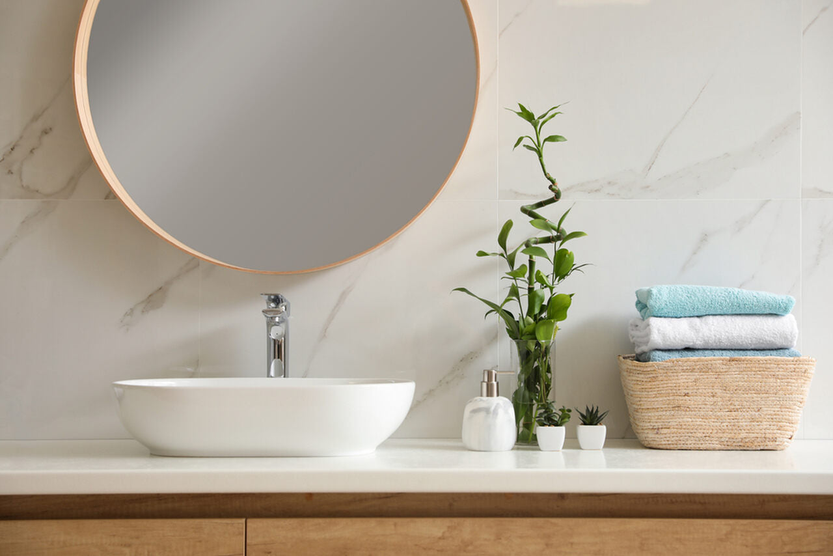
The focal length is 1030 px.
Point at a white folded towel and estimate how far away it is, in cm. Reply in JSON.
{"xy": [714, 333], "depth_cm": 196.4}
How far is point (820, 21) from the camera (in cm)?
217.7
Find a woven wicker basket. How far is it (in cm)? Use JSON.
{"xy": [716, 402], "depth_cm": 194.0}
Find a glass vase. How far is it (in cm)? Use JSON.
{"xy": [531, 383], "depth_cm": 199.3}
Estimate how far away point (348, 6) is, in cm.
214.2
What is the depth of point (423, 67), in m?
2.138
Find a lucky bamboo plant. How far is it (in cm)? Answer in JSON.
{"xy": [534, 284], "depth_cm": 208.3}
